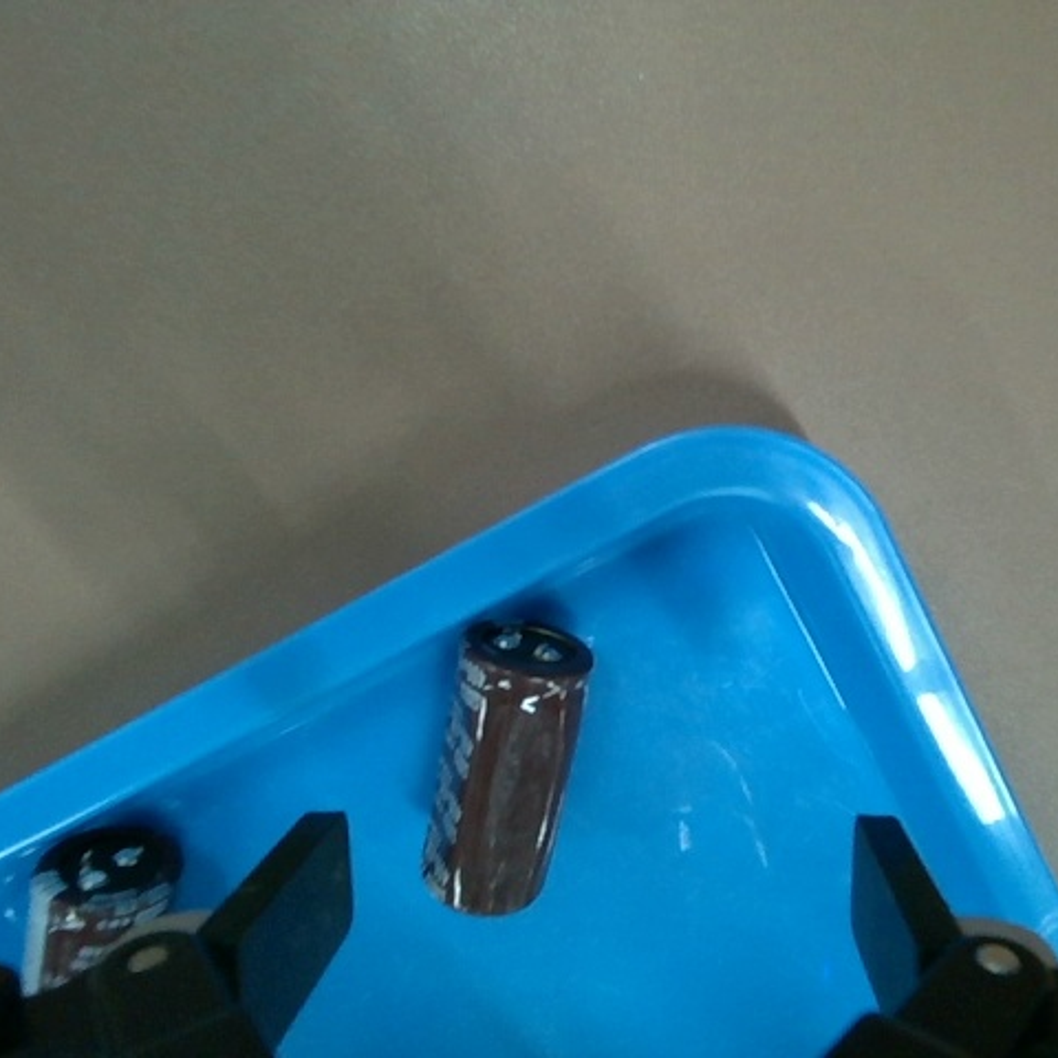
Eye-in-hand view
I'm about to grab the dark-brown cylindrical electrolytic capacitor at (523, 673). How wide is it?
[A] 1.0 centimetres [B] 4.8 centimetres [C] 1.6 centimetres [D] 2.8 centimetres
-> [D]
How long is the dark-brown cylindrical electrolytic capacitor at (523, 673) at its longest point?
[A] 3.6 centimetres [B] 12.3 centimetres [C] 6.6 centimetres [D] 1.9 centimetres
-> [C]
